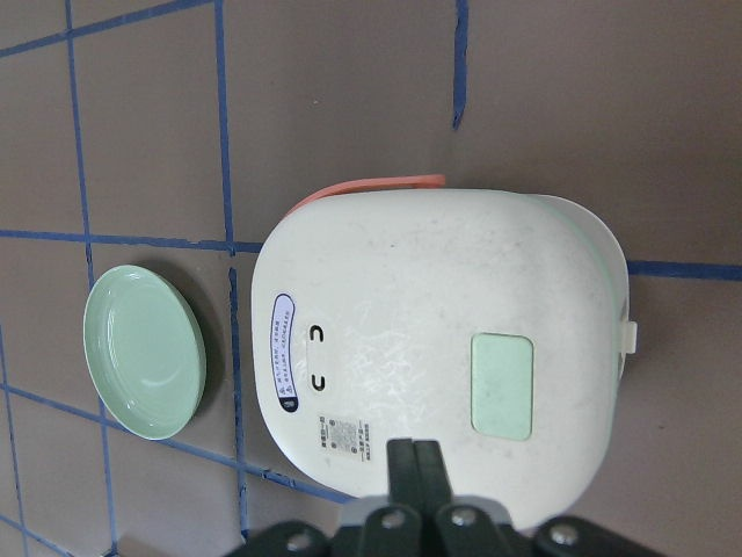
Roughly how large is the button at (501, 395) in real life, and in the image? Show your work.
True size ≈ 4.4 cm
Opposite edges: (500, 436), (503, 334)
Apparent size = sqrt((503 - 500)^2 + (436 - 334)^2) = 102 px
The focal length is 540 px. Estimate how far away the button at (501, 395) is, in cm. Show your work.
Depth = focal length * true size / apparent size = 540 * 4.4 / 102 = 23.3 cm
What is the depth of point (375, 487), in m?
0.268
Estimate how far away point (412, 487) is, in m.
0.128
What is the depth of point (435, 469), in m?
0.138
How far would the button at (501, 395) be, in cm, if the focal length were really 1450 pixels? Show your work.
Depth = focal length * true size / apparent size = 1450 * 4.4 / 102 = 62.5 cm
